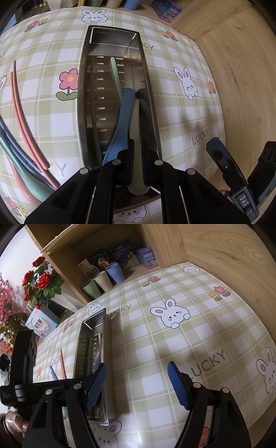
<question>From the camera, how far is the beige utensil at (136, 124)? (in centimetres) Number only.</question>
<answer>14.4</answer>
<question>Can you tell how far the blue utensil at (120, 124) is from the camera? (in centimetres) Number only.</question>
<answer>13.9</answer>
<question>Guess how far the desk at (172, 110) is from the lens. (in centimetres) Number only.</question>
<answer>20.8</answer>
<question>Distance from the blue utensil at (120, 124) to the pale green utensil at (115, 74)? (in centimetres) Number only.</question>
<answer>8.5</answer>
